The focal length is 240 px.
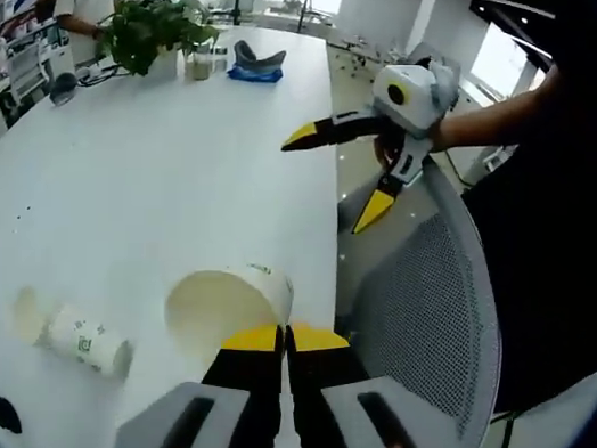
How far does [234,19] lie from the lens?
1476mm

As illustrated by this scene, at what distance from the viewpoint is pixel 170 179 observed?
368mm

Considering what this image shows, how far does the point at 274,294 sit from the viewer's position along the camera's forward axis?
12.2cm

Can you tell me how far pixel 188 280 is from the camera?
0.112 m

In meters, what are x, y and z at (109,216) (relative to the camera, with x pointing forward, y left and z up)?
(0.298, 0.298, 0.008)

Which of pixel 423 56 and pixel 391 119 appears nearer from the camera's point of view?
pixel 391 119

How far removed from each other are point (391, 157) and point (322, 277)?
182mm

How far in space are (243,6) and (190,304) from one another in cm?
476.4

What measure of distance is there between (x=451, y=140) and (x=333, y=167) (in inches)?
9.62

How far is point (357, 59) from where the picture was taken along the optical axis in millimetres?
3524

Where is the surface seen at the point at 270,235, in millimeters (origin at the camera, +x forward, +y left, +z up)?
(350, 40, -17)

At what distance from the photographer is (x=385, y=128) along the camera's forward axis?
26.5cm

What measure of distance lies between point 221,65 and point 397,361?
89.7cm

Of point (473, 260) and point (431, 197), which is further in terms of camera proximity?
point (431, 197)

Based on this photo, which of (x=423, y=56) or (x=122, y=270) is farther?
(x=423, y=56)

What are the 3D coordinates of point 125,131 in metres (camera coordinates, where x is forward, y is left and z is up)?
(0.416, 0.390, 0.207)

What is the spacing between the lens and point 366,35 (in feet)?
12.407

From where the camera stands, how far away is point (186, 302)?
0.363ft

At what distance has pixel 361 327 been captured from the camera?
11.83 inches

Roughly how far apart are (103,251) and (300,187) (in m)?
0.341

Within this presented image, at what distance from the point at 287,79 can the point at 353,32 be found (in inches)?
188.92

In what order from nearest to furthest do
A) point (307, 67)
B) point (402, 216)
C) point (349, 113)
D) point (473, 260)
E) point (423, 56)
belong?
point (473, 260)
point (349, 113)
point (402, 216)
point (307, 67)
point (423, 56)

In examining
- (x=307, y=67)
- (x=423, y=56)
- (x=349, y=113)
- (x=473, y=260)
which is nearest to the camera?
(x=473, y=260)
